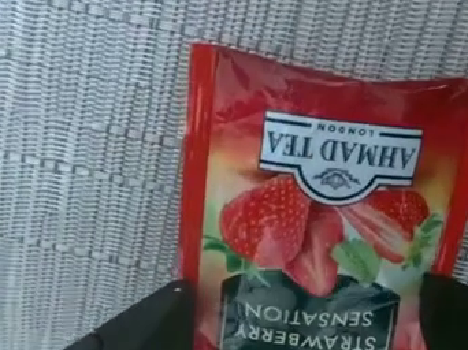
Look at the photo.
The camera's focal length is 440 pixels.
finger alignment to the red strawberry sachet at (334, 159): right: 0.3 cm, up: 3.6 cm
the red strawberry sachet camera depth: 8.3 cm
